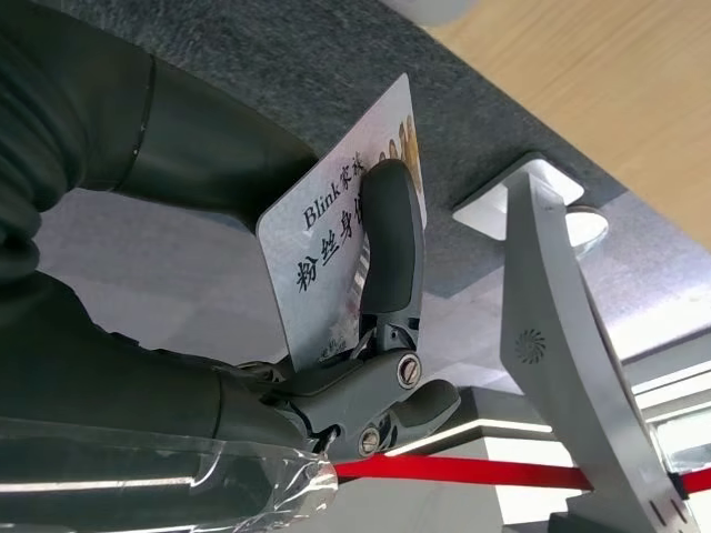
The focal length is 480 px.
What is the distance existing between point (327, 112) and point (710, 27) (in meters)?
0.991

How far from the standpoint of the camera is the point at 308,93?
1.099 metres

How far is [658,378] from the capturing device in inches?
117.90

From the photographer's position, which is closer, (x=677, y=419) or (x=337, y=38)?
(x=337, y=38)

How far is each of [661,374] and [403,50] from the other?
2944mm

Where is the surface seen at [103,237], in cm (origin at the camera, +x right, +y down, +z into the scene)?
(-75.1, -8.8, 144.9)

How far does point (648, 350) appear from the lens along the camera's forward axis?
2.976 m

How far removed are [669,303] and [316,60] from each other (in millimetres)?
2283

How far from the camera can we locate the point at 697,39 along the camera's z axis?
0.741ft

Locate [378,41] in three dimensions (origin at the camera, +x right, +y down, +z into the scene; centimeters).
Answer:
(4.9, -47.2, 100.5)

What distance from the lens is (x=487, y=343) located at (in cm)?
251.0

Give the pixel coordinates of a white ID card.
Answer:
[329,238]

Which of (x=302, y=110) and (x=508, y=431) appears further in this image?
(x=508, y=431)

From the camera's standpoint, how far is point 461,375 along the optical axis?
2899mm

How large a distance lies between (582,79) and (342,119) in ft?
3.213

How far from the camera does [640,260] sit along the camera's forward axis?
1966mm

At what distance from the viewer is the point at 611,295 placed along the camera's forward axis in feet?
7.294
